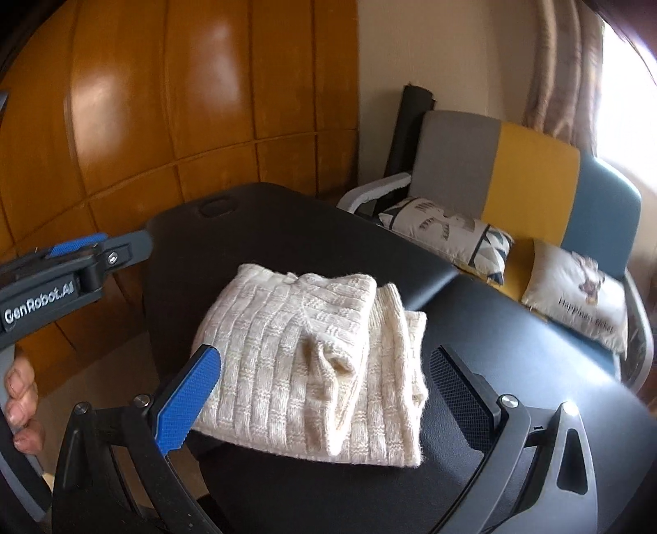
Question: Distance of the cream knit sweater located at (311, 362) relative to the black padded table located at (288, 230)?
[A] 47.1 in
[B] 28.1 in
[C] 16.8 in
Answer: C

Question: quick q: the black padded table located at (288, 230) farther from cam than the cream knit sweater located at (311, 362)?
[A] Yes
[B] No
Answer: A

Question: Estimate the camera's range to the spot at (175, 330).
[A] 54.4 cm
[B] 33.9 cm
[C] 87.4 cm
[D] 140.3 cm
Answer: B

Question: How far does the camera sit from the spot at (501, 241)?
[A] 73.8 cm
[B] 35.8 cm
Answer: A

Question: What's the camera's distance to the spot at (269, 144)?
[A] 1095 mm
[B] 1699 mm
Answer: A

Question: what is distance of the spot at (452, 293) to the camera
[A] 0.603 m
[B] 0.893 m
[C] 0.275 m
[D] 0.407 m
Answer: D

